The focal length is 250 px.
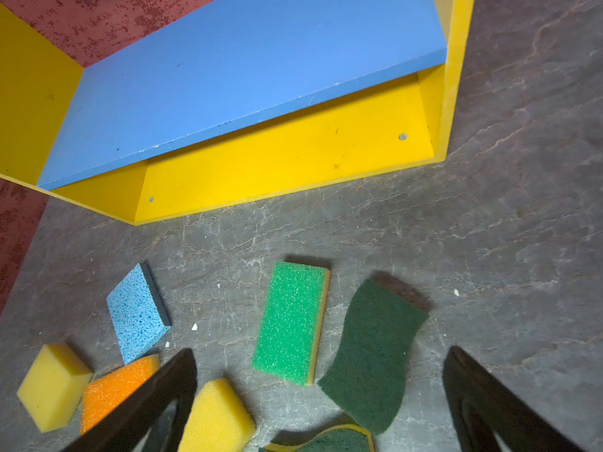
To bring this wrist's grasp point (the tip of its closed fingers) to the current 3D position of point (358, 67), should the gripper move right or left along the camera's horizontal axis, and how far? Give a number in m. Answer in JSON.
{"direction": "right", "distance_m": 0.041}

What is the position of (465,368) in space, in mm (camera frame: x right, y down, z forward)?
(53, 43, 79)

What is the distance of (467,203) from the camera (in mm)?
265

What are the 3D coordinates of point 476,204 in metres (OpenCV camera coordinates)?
(0.188, -0.022, 0.261)

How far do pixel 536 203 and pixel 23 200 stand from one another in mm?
991

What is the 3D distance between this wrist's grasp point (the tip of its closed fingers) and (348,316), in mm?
174

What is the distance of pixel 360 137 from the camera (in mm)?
330

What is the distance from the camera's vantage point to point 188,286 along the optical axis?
0.385 metres

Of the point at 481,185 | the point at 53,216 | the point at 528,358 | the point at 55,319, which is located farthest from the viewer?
the point at 53,216

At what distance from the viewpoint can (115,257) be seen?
47.2 centimetres

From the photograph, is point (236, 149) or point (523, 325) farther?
point (236, 149)

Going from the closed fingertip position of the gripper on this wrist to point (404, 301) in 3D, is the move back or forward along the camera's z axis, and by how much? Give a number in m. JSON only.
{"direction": "forward", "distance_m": 0.146}

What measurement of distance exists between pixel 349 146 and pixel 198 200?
251 millimetres

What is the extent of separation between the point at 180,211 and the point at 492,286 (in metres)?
0.432

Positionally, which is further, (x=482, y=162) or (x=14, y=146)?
(x=14, y=146)

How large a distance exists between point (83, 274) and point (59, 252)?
11.1cm

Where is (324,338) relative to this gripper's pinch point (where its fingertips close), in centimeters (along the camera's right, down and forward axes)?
(2.2, 6.8, 18.8)

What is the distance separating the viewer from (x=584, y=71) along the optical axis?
25.5 cm

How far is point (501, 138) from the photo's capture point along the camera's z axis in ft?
0.887

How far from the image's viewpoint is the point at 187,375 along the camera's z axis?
94 mm

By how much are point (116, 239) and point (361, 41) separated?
50.9 cm

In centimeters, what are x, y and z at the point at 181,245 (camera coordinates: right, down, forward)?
(-19.0, 2.8, 41.7)

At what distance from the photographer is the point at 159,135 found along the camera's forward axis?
0.275 meters

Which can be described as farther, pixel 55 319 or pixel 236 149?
pixel 55 319

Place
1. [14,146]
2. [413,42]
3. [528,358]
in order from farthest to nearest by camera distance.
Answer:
[14,146]
[528,358]
[413,42]

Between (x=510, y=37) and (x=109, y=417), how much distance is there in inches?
18.67

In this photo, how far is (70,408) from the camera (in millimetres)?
388
